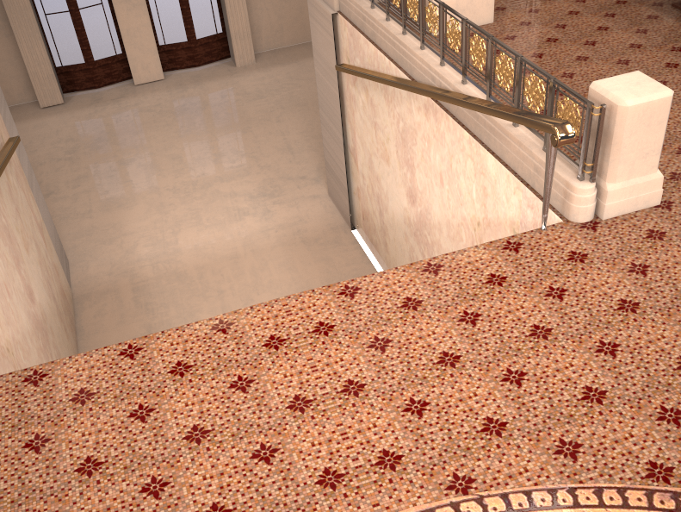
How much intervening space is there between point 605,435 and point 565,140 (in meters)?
1.83

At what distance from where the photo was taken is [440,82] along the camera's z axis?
22.3 feet

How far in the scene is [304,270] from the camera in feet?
33.1

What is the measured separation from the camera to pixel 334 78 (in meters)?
9.63

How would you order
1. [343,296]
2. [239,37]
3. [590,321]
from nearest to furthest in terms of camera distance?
[590,321], [343,296], [239,37]

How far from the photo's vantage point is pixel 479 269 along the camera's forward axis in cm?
486

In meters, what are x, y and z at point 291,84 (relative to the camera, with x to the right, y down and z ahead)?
(-0.96, -3.30, 15.11)

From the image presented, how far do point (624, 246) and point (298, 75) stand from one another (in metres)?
11.4

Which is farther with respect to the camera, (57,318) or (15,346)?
(57,318)

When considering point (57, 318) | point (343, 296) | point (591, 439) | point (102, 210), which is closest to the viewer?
point (591, 439)

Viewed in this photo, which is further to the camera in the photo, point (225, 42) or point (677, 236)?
point (225, 42)

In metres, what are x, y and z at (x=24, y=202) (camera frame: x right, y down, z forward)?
(-3.52, -0.59, 8.47)

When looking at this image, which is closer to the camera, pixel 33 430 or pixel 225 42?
pixel 33 430

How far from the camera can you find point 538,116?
16.1 ft

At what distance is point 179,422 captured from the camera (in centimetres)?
399

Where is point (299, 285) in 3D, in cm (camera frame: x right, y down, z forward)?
(-54, 39, 984)

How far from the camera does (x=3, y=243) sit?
22.1ft

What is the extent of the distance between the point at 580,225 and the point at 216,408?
273cm

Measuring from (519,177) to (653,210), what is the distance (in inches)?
38.6

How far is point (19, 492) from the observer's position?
12.1 feet

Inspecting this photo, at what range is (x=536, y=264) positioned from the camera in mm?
4859

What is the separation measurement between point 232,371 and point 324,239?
6.45 m

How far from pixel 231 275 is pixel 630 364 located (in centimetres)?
680
